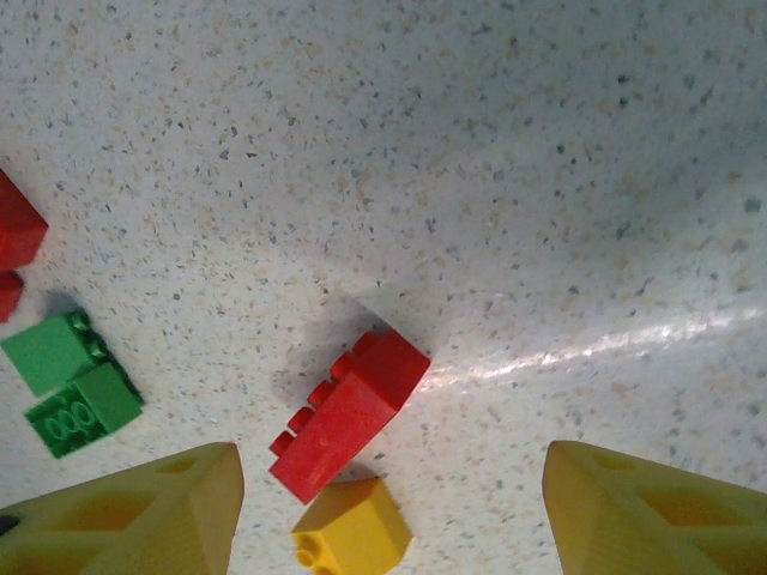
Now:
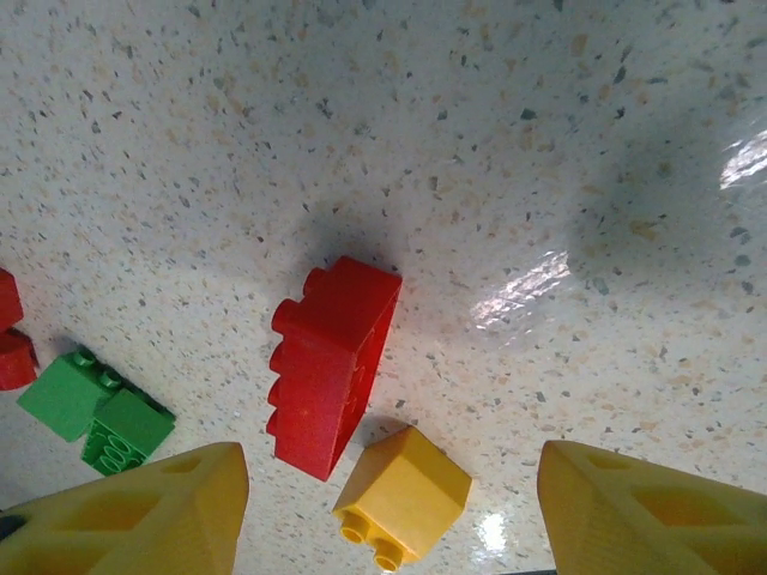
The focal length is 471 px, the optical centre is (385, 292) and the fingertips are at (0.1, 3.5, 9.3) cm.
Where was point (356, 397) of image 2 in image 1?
[360, 443]
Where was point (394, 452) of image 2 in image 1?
[362, 495]
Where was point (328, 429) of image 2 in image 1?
[333, 462]
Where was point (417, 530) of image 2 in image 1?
[359, 569]
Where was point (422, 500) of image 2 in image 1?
[372, 543]
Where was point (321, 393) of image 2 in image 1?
[347, 433]
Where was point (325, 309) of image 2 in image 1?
[377, 370]
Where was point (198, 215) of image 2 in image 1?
[279, 252]
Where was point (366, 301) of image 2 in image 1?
[405, 372]
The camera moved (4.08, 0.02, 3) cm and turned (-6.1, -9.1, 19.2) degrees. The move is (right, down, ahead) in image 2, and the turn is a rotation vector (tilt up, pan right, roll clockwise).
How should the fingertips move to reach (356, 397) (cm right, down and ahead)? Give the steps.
Match in image 1: (360, 443)
Lens distortion: small
With the camera's turn undone = (360, 443) rotated by (6.1, 9.1, -19.2) degrees = (476, 379)
Disparity in x = 476 − 356 = 120 px
Pixels from centre = 476 − 385 = 91 px
Depth = (focal length × move right − pixels from centre × move ahead) / disparity = (471 × 4.08 − 91 × 3) / 120 = (1921.68 − 273) / 120 = 1648.68 / 120 = 13.7 cm
Right of the camera = (x − centre x) × depth / focal length = (356 − 385) × 13.7 / 471 = -0.8 cm
Down from the camera = (y − centre y) × depth / focal length = (397 − 292) × 13.7 / 471 = 3.1 cm
From the fingertips = (right, down, depth) − fingertips = (-0.8, 3.1, 13.7) − (0.1, 3.5, 9.3) = (-0.9, -0.4, 4.4) cm
Is that point where the fingertips would close? no
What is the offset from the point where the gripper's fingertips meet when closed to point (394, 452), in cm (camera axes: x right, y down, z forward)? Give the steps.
Match in image 1: (362, 495)
Lens distortion: small
With the camera's turn undone = (362, 495) rotated by (6.1, 9.1, -19.2) degrees = (494, 425)
Disparity in x = 494 − 394 = 100 px
Pixels from centre = 494 − 385 = 109 px
Depth = (focal length × move right − pixels from centre × move ahead) / disparity = (471 × 4.08 − 109 × 3) / 100 = (1921.68 − 327) / 100 = 1594.68 / 100 = 15.9 cm
Right of the camera = (x − centre x) × depth / focal length = (394 − 385) × 15.9 / 471 = 0.3 cm
Down from the camera = (y − centre y) × depth / focal length = (452 − 292) × 15.9 / 471 = 5.4 cm
From the fingertips = (right, down, depth) − fingertips = (0.3, 5.4, 15.9) − (0.1, 3.5, 9.3) = (0.2, 1.9, 6.6) cm
Is that point where the fingertips would close? no
